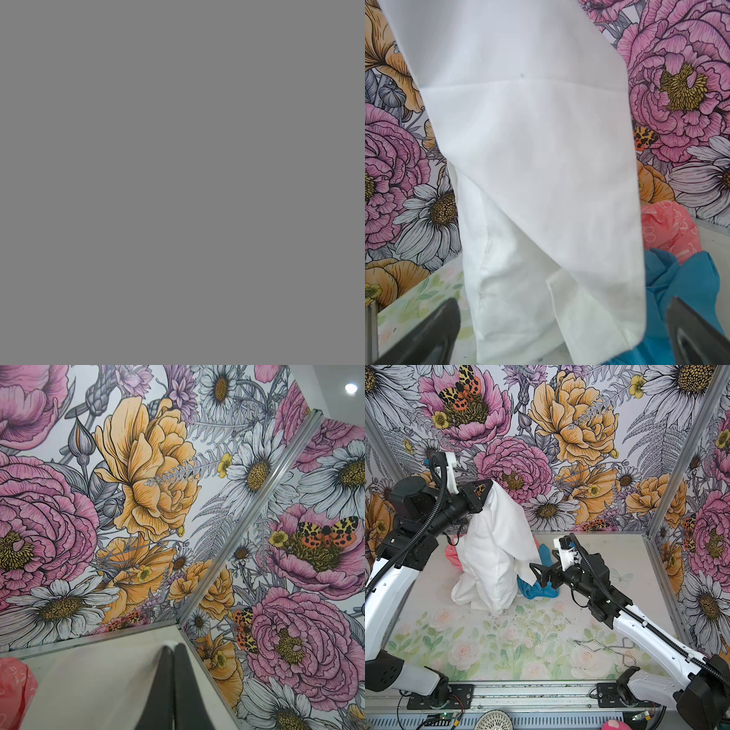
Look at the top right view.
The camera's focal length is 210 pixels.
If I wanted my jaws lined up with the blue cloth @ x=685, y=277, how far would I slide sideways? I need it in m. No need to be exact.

0.21 m right.

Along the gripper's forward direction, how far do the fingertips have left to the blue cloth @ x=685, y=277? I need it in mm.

185 mm.

